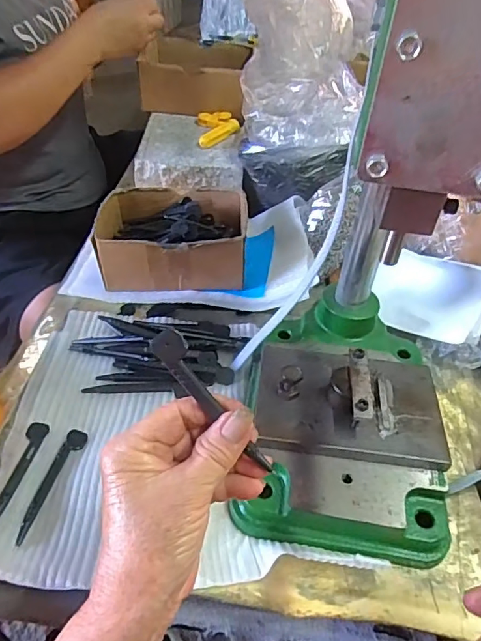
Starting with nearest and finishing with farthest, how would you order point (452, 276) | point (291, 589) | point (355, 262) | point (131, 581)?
1. point (131, 581)
2. point (291, 589)
3. point (355, 262)
4. point (452, 276)

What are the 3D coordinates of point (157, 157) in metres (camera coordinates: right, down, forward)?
(-0.106, -0.209, 0.630)

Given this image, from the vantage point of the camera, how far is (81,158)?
2.693 ft

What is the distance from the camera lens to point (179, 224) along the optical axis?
54.5cm

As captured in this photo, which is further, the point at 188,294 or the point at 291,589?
the point at 188,294

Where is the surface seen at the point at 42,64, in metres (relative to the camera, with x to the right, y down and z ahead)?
(-0.243, -0.313, 0.603)

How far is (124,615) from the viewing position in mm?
219

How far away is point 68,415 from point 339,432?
23.3 centimetres

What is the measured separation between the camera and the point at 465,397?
48.2 cm

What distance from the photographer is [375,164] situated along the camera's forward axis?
0.25 metres

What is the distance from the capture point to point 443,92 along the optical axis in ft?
0.75

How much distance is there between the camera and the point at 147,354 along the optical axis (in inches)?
18.09

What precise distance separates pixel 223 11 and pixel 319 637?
117.9 cm

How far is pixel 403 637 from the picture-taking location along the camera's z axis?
334 mm

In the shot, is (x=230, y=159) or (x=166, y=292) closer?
(x=166, y=292)

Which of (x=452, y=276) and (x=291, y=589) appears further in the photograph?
(x=452, y=276)

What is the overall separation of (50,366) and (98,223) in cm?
16.8

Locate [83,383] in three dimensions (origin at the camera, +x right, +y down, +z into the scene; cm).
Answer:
(-14.5, 5.8, 45.6)

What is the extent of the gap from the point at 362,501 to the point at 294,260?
0.953 ft

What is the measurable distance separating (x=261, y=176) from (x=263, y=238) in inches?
3.18

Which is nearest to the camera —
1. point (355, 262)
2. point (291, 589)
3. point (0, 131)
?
point (291, 589)

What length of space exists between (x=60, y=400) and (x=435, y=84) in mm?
376

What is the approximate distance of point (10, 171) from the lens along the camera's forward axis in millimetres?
731
